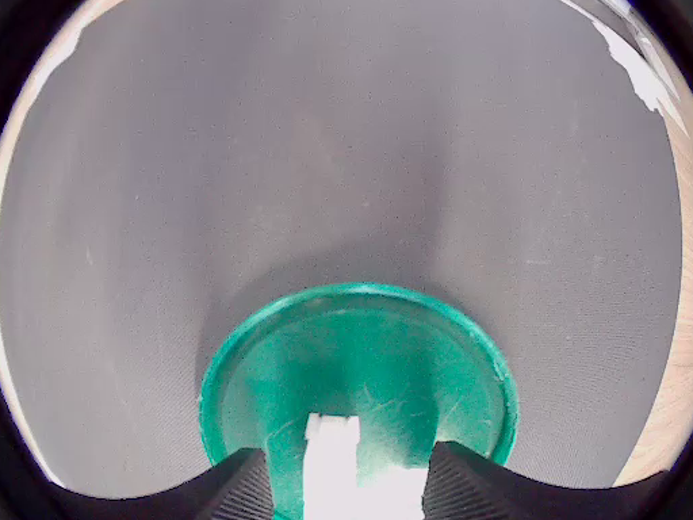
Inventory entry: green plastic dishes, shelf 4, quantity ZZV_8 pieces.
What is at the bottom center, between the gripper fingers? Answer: It is a green round dish or lid-like object with white pieces on it.
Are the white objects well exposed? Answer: No, they look overexposed, with little detail visible.
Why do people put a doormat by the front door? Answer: A doormat lets people wipe dirt and water off their shoes before going inside.
How far away from the viewer does pixel (215, 4) sit? Answer: approximately 0.095 metres
How much distance separates the camera from the point at (370, 352)? Answer: approximately 0.090 metres
Would pixel (376, 229) be more than 0.045 metres from the camera in this shot? Answer: yes
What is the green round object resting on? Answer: It is resting on a grey surface.
Please estimate how far the point at (370, 352) lies from pixel (159, 30). Answer: approximately 0.139 metres
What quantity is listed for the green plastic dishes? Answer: The listed quantity is ZZV_8 pieces.
